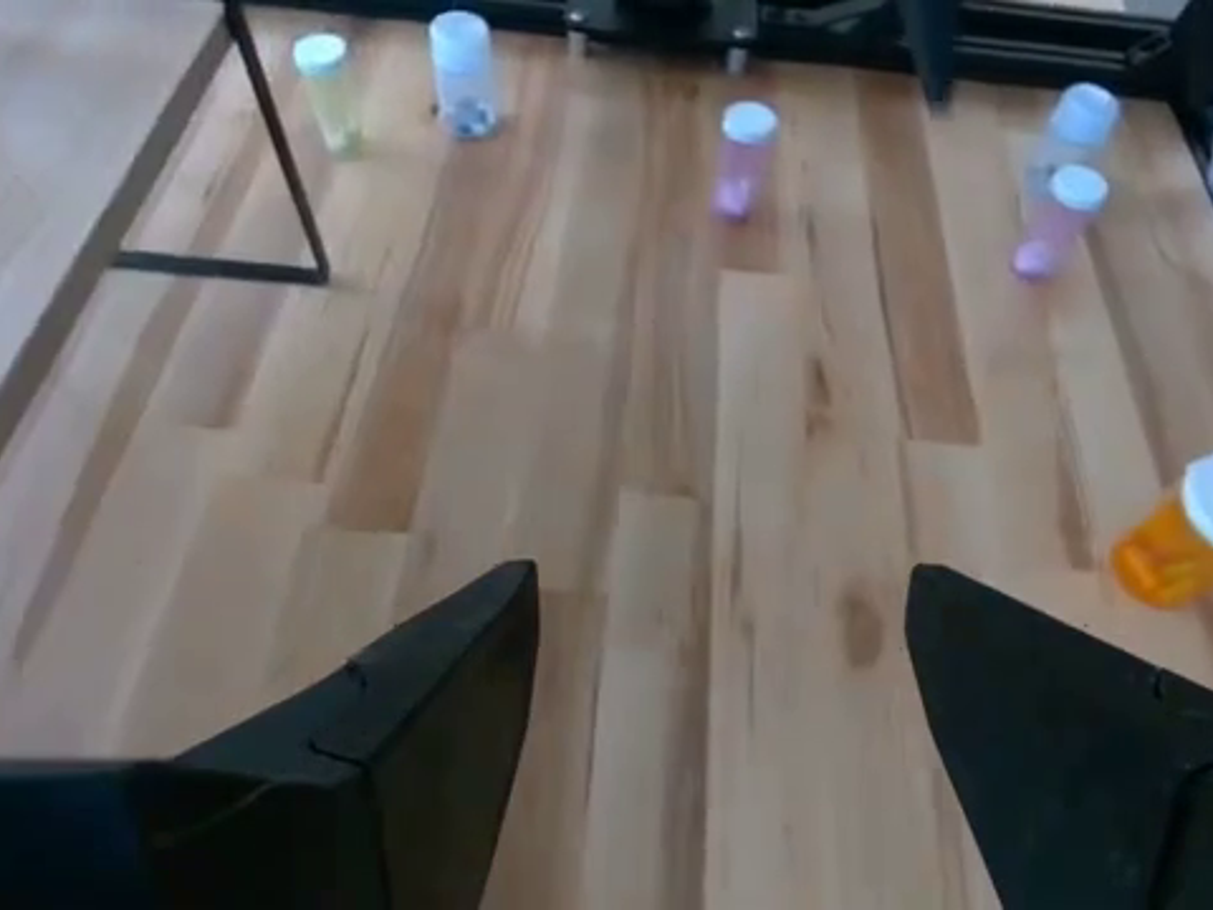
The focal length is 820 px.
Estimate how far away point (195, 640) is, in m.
0.32
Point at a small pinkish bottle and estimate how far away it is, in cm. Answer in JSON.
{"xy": [751, 117], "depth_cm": 42.4}
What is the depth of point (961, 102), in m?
0.55
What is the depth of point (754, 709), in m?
0.33
